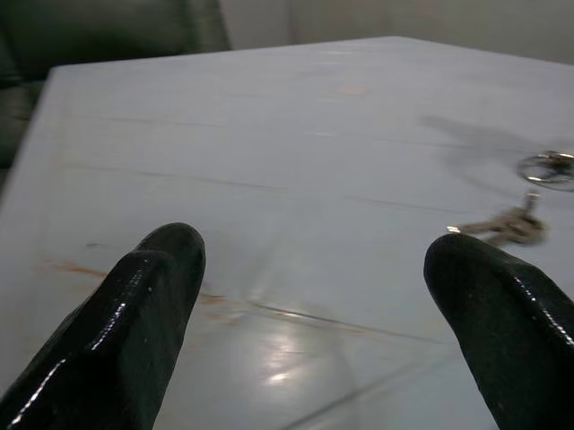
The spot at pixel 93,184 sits 29.1 cm from the camera.
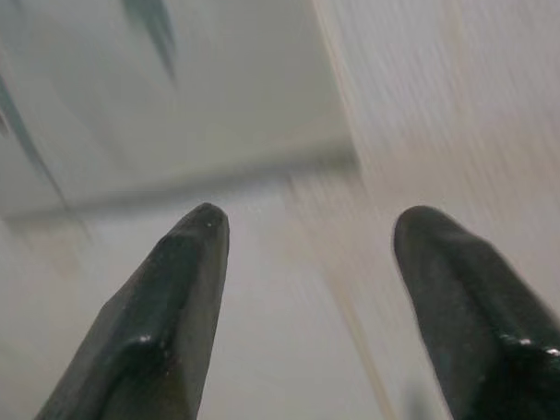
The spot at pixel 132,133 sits 18.1 cm from the camera.
